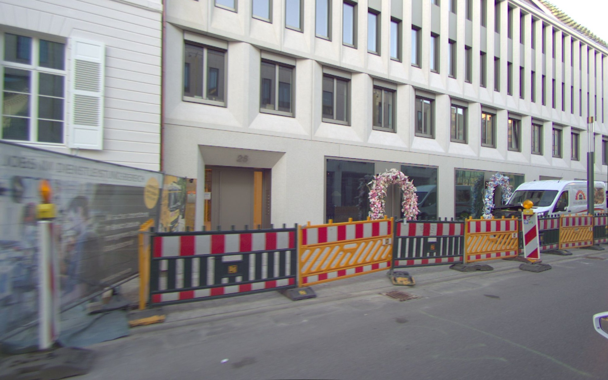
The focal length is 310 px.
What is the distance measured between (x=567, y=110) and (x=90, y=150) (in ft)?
94.6

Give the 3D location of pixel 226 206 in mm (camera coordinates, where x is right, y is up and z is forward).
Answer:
(-2986, -532, 11685)

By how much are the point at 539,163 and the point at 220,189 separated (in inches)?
797

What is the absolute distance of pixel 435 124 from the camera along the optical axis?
15.6 m

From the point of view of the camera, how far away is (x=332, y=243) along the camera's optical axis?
17.4ft

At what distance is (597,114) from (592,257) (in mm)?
23197

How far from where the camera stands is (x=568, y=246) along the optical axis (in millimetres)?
10147

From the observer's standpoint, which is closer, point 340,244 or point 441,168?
point 340,244

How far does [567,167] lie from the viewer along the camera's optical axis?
22.0m

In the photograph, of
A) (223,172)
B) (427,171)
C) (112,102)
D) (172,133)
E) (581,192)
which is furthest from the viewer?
(427,171)

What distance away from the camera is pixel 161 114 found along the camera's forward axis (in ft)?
30.5

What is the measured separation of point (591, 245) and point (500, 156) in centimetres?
922

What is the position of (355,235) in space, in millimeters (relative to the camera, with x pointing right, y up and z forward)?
(881, -755, 5626)

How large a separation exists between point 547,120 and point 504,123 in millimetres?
4799

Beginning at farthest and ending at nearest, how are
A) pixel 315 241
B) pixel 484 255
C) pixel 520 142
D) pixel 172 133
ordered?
pixel 520 142 > pixel 172 133 > pixel 484 255 > pixel 315 241

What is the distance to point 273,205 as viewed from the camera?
11611 millimetres

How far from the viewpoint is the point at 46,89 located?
797 cm

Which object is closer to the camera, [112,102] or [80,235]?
[80,235]

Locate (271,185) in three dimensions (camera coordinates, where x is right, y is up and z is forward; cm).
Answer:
(-128, 23, 1167)

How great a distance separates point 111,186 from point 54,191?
1.03 metres

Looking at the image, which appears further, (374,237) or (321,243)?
(374,237)

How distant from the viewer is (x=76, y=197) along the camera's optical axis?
3.87 m

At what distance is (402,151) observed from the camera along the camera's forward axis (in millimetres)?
14247
